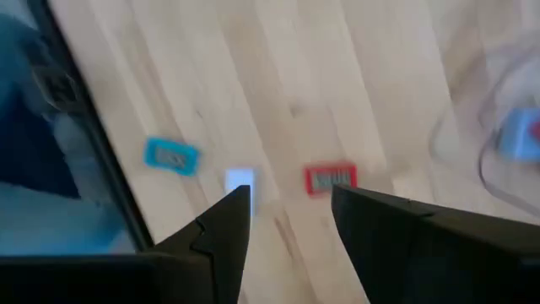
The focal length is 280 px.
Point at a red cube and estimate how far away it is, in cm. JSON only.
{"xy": [325, 176], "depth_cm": 33.9}
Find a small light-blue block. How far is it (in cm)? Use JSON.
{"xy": [518, 143], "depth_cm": 30.5}
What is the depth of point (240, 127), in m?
0.35
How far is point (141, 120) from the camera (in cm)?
35.1
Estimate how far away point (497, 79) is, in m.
0.32
